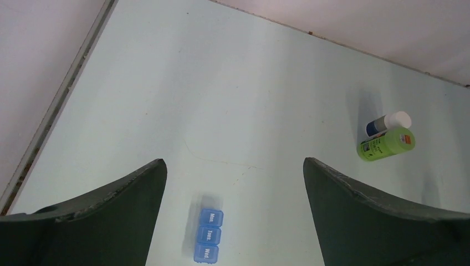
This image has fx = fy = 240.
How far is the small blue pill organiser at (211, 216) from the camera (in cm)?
41.7
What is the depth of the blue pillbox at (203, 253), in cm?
41.5
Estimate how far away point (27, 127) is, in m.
0.411
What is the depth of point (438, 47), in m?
0.633
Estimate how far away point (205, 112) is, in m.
0.497
